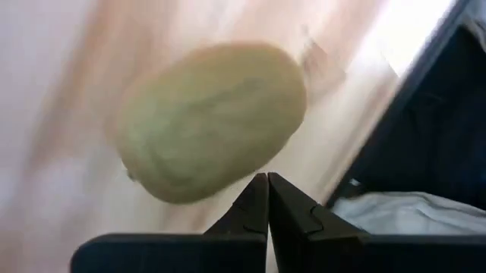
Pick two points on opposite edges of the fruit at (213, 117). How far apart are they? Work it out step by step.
Real size ~ 9.9 cm
Edge pixels: (129, 170), (297, 65)
Size in the image = sqrt((297 - 129)**2 + (170 - 65)**2) = 198 px
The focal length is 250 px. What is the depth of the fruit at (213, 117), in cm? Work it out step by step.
Depth = focal length * real size / size in the image = 250 * 9.9 / 198 = 12.5 cm
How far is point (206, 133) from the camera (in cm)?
11.9
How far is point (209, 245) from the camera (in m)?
0.04
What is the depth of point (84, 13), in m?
0.08
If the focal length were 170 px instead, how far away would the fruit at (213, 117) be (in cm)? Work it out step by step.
Depth = focal length * real size / size in the image = 170 * 9.9 / 198 = 8.5 cm
